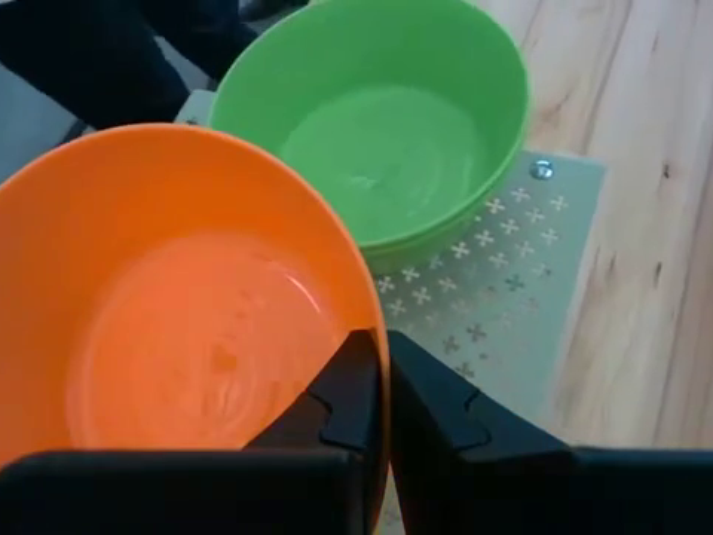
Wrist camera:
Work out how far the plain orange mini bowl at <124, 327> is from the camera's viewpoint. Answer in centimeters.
14.4
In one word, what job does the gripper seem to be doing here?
Stacking
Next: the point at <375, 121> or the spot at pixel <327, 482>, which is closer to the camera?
spot at pixel <327, 482>
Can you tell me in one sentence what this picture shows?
A dark gripper holds an orange bowl by its rim next to a green bowl, above a pale perforated panel and a light wooden surface.
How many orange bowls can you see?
There is one orange bowl.
